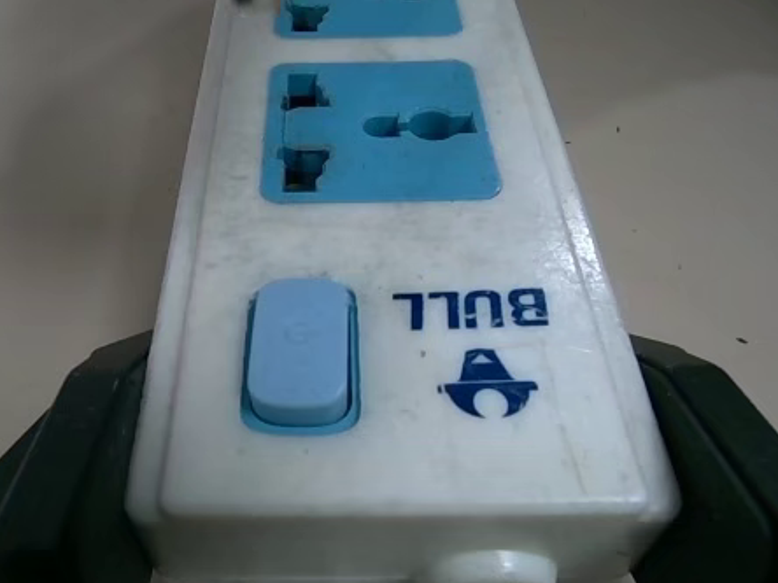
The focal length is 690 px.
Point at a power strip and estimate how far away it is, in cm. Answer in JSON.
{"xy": [396, 412], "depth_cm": 7.5}
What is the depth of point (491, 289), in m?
0.08
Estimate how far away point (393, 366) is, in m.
0.08
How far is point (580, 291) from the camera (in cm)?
8.4
